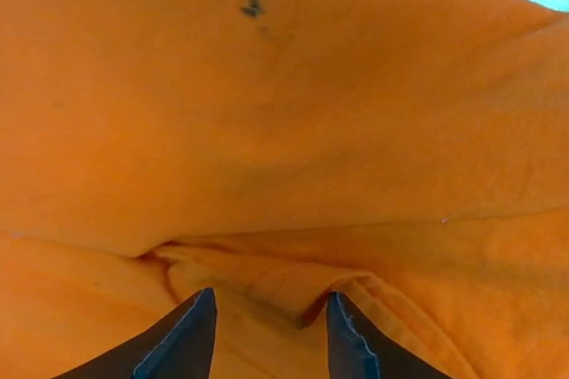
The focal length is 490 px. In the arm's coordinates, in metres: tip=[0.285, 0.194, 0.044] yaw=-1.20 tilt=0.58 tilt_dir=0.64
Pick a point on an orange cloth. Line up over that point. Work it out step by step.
Orange cloth: at (135, 124)
Going straight down, the gripper lands at: (278, 287)
Offset right in the picture ≈ -0.050 m
Offset up in the picture ≈ 0.051 m
Picture right, in the arm's axes = (cos(yaw), sin(yaw)) = (cos(-1.20), sin(-1.20)) = (0.362, -0.932)
Picture up, in the arm's axes = (-sin(yaw), cos(yaw)) = (0.932, 0.362)
Move = offset right × picture right + offset up × picture up = -0.050 × (0.362, -0.932) + 0.051 × (0.932, 0.362) = (0.029, 0.065) m
Target = tip + move = (0.285, 0.194) + (0.029, 0.065) = (0.314, 0.259) m
Distance to move = √(0.029² + 0.065²) = 0.071 m
Lined up already (within 0.02 m)? 0.071 ≥ 0.02, so no
